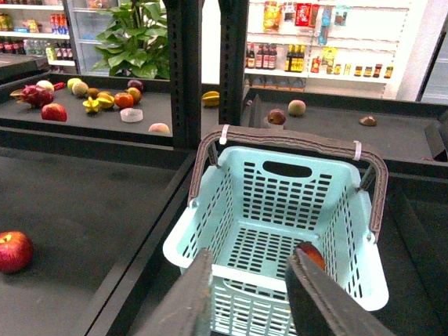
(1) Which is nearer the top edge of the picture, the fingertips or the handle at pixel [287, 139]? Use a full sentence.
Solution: The handle at pixel [287, 139] is closer to the top edge than the fingertips.
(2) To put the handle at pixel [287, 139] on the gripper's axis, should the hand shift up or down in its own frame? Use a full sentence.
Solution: For pointing at the handle at pixel [287, 139], the required vertical shift in gripper coordinates is down.
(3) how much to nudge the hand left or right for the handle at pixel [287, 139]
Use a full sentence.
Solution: With respect to the gripper tips, the lateral displacement of the handle at pixel [287, 139] is 3.6in to the right.
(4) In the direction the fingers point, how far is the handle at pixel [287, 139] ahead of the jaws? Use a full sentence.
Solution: Measured along the approach axis, the fingertips are short of the handle at pixel [287, 139] by 14.4in.
